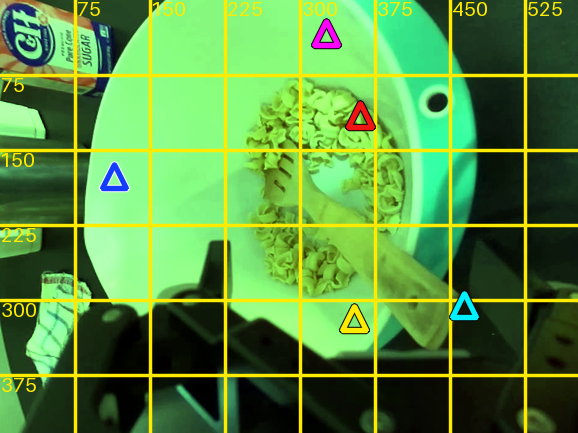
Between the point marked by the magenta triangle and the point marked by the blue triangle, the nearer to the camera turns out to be the point marked by the magenta triangle.
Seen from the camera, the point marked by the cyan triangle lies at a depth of thirty-six centimetres.
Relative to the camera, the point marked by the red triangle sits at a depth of thirty-seven centimetres.
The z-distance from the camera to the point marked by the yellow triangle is thirty-five centimetres.
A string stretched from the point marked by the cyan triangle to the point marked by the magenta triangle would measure twenty-three centimetres.
